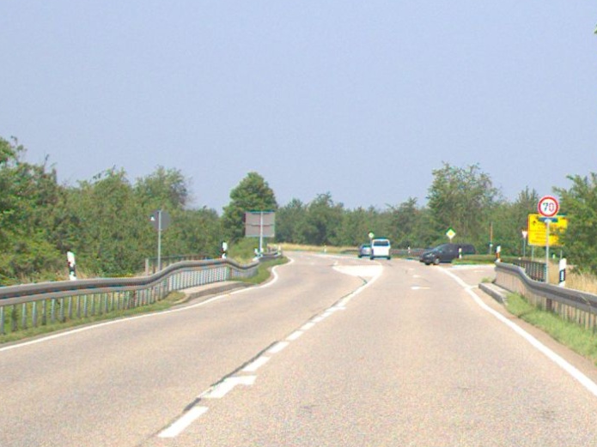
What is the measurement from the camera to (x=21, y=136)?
6316 cm

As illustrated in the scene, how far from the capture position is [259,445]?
2145cm

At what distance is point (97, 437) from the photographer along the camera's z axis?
2223cm

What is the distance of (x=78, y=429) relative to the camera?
919 inches

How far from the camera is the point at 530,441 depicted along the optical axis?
2216cm

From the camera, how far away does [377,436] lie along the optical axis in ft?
74.3

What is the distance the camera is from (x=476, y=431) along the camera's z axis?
23245 mm
